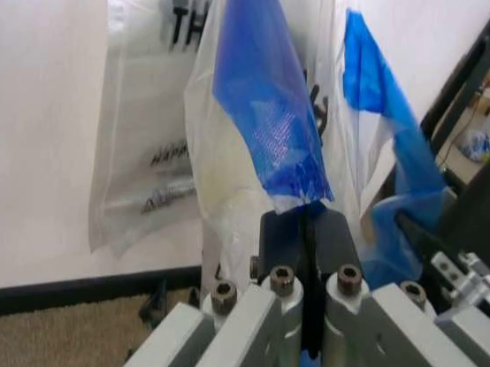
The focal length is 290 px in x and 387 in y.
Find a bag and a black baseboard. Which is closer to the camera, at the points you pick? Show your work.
Bag: at (143, 179), depth ≈ 38.0 cm
Black baseboard: at (10, 301), depth ≈ 46.2 cm
Compare the depths: 38.0 < 46.2
Closer: bag
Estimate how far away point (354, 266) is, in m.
0.090
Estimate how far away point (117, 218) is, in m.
0.379
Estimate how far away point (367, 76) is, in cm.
22.7
